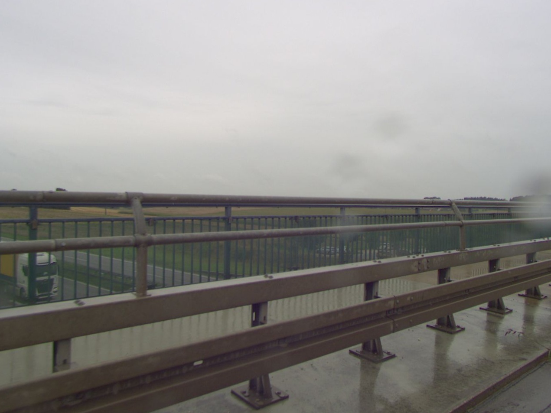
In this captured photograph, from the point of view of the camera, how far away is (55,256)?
4.48m

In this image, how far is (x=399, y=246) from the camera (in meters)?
8.68

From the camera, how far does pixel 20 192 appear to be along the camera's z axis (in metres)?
2.16

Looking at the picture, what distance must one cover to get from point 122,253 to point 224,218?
4.97ft

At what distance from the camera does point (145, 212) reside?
2.54 m

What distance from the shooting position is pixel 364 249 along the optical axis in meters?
8.00

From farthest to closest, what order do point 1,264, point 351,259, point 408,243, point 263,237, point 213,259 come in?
point 408,243 → point 351,259 → point 263,237 → point 213,259 → point 1,264

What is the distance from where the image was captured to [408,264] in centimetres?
889

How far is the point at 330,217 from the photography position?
7.34 m

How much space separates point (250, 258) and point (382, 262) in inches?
130

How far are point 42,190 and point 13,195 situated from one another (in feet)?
0.46

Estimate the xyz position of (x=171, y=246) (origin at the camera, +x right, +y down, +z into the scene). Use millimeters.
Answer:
(-1313, 484, 5380)

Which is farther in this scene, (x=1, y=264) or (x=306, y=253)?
(x=306, y=253)

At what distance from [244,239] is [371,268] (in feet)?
10.2

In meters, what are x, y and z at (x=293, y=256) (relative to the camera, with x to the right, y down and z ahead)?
(0.28, 0.76, 6.75)

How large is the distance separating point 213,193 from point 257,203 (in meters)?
3.40

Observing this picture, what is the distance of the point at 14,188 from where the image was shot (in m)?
2.13

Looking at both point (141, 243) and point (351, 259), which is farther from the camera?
point (351, 259)

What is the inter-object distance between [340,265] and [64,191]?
582 centimetres

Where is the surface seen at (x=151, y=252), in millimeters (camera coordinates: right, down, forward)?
(-1507, 538, 5214)

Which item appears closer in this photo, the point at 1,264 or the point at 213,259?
the point at 1,264

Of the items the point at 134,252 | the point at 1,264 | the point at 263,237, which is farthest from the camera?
the point at 263,237

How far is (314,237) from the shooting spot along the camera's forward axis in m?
7.10
